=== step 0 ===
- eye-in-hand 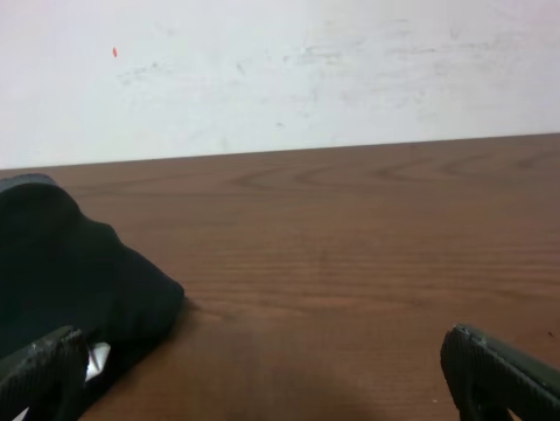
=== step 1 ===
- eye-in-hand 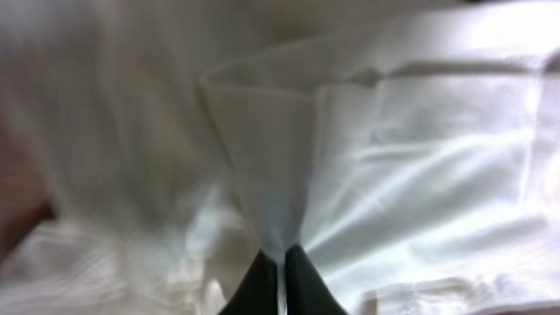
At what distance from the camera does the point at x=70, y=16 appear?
Roughly 3.1 inches.
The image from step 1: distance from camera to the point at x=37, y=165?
Roughly 3.8 inches.
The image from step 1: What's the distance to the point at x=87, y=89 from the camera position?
Roughly 3.6 inches.
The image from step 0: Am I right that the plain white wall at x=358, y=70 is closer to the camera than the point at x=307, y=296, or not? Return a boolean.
False
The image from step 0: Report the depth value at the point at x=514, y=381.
Roughly 2.8 inches.
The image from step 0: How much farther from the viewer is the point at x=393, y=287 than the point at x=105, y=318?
Roughly 5.0 inches.
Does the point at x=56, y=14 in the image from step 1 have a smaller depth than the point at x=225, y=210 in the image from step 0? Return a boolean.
True
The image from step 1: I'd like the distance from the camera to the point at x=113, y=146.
Roughly 3.9 inches.
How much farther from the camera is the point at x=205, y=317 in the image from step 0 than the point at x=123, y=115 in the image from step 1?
8.8 inches.
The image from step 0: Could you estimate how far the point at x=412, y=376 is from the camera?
Roughly 10.6 inches.
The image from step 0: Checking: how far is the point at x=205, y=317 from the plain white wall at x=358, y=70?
Roughly 16.4 inches.
